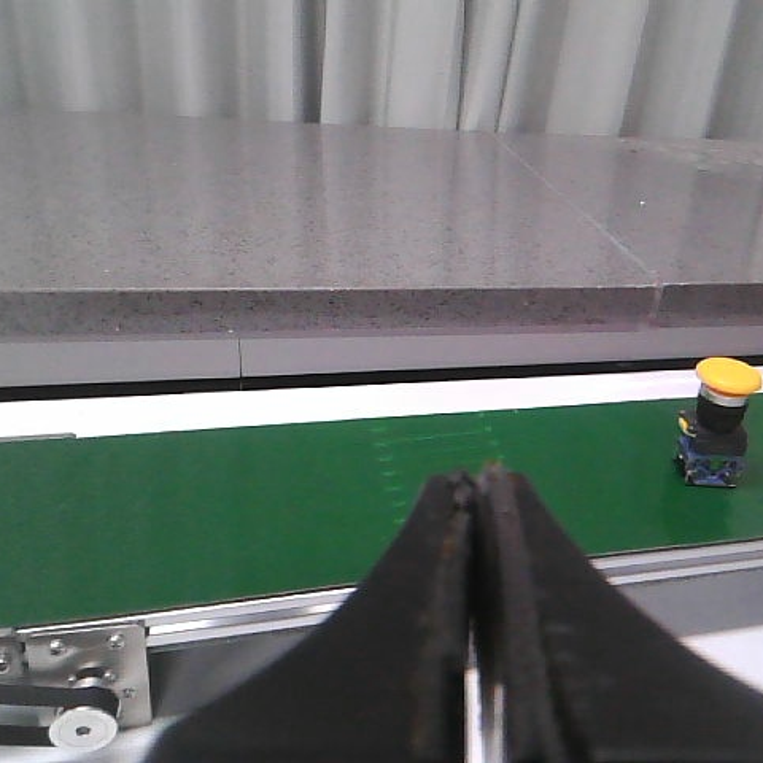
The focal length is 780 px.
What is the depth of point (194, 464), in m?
0.46
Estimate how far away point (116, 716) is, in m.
0.35
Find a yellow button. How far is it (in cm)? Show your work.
Position in the image: (728, 377)
Endpoints: (700, 377), (760, 377)
Span in pixels = 760 - 700 = 60 px
Physical span ≈ 3.5 cm
Depth = focal length * physical span / span in pixels = 780 * 3.5 / 60 = 45.5 cm
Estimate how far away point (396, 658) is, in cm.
6.9
